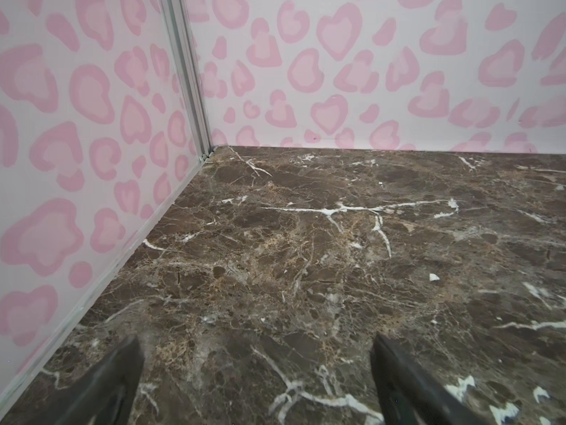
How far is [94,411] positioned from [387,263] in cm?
28.9

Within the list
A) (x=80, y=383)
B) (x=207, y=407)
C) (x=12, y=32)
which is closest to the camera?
(x=80, y=383)

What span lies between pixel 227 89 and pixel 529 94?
538 millimetres

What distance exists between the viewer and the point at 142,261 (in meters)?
0.296

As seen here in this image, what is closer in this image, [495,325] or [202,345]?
[202,345]

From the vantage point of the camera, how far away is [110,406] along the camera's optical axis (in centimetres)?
7.1

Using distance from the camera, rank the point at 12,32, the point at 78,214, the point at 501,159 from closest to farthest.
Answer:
the point at 12,32 < the point at 78,214 < the point at 501,159

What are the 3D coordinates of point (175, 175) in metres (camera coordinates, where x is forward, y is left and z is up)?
(0.496, 0.239, 0.077)

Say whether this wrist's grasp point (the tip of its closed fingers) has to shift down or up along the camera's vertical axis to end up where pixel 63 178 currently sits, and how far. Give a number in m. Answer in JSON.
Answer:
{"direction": "up", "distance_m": 0.091}

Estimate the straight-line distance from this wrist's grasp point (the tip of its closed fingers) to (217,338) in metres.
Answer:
0.156

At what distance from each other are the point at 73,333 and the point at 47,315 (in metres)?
0.079

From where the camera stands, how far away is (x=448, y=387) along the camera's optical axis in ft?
0.671

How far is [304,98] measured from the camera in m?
0.502

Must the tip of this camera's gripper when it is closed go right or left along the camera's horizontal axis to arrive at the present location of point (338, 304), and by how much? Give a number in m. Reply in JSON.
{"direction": "right", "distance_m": 0.068}

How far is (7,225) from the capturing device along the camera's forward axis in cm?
21.7

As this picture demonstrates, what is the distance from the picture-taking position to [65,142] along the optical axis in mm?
268

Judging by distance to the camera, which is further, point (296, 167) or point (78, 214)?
point (296, 167)

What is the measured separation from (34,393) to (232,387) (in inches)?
7.09

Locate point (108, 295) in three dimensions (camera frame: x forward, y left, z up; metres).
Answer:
(0.258, 0.208, -0.092)

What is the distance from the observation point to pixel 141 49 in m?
0.377

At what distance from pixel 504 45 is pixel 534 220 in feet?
0.877

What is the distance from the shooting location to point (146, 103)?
39.9 centimetres

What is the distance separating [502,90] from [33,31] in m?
0.680

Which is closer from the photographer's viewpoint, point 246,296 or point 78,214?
point 246,296

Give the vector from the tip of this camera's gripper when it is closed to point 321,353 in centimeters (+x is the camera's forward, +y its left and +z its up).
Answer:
(12.5, -4.6, -6.7)

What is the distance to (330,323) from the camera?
0.239 meters

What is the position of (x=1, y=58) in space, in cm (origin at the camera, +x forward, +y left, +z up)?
(20.3, 28.2, 14.5)
